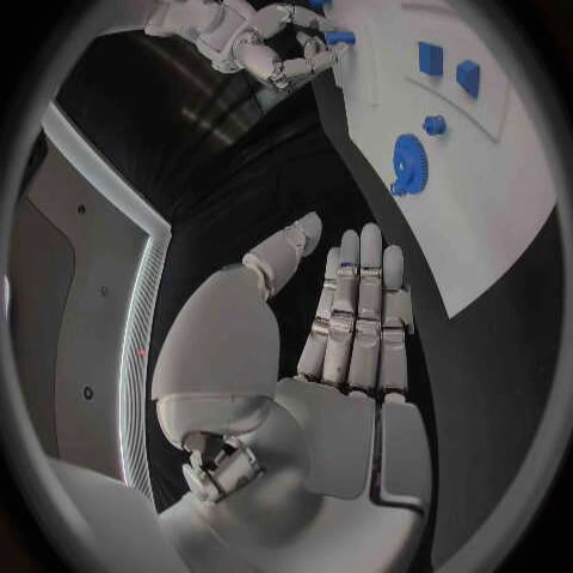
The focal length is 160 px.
If you measured straight from the gear at (410, 161) to the point at (142, 295) with a ruler, what would you get in centimetres? Digits only. 172
Estimate the distance between the camera and the gear at (410, 161). (in centimetres) Digits only. 13
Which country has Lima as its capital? Lima is the capital of Peru.
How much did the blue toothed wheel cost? Can't tell from the photo.
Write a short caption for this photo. A robot's hands near a white work surface scattered with blue parts.
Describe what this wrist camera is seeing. A pale robotic hand with jointed fingers fills the middle of a round, dark-edged view. Beyond it is a white work surface with several blue parts, including a toothed wheel and some blocks, and another robotic hand is at the top. A dark panel with a bright light strip is on the left.
